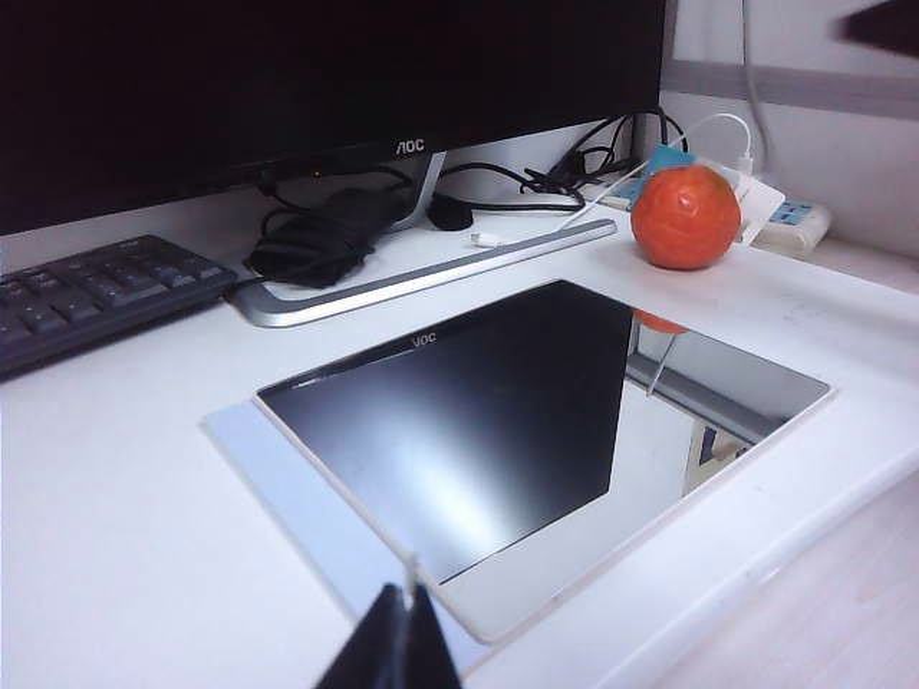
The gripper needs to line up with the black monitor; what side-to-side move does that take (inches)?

left: 7.2

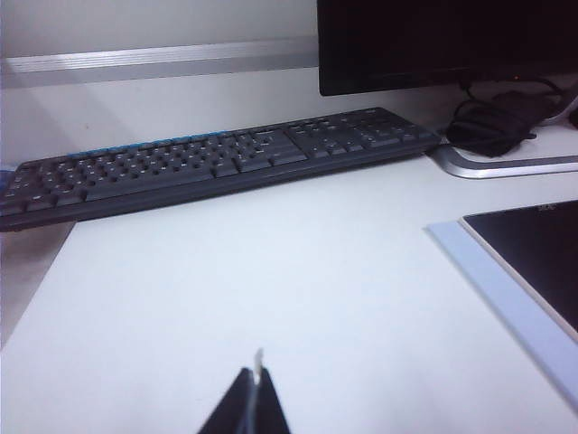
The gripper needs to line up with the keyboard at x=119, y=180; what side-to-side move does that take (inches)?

left: 6.2

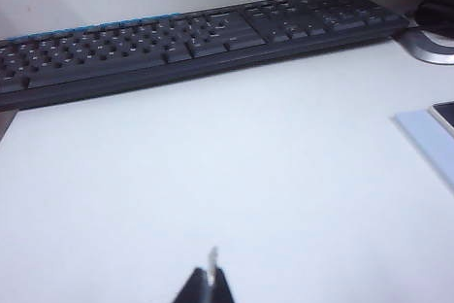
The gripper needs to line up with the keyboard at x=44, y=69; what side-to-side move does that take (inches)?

left: 6.9

